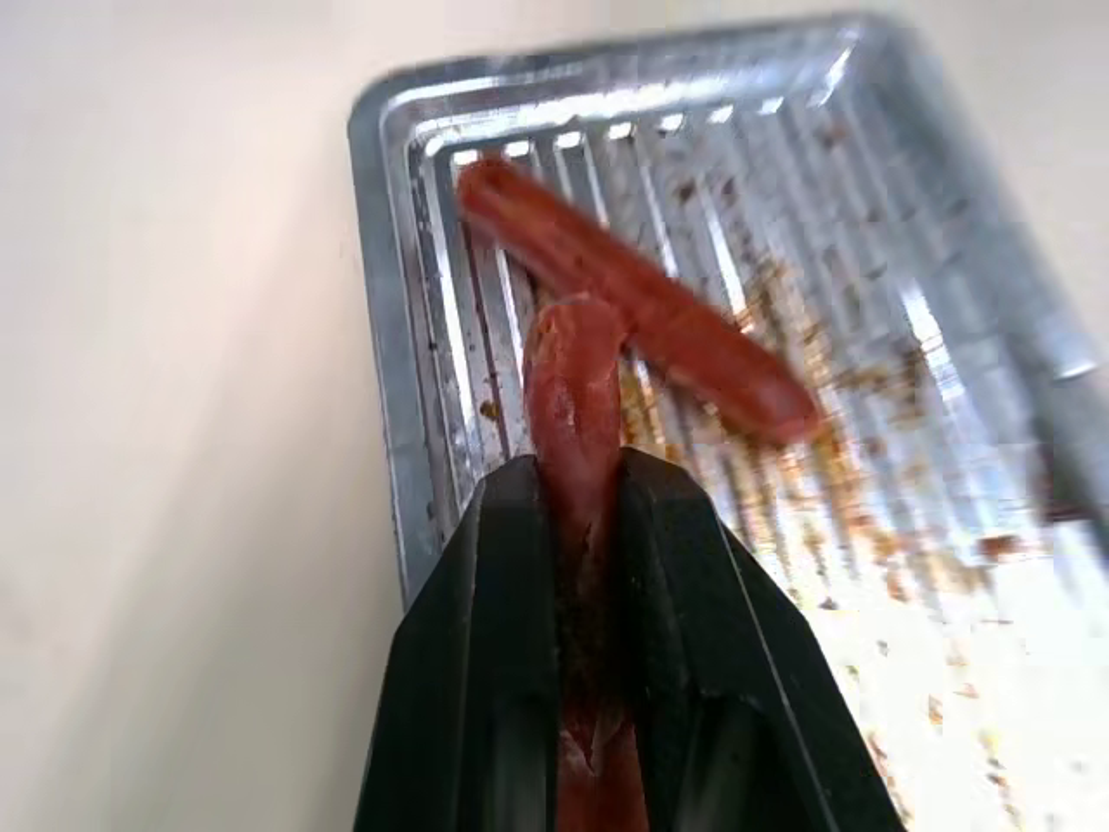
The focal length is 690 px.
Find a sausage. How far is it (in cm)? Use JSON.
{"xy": [680, 333], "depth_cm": 14.1}
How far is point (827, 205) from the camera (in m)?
0.16
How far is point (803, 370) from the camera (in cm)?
14.6
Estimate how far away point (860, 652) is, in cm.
12.9
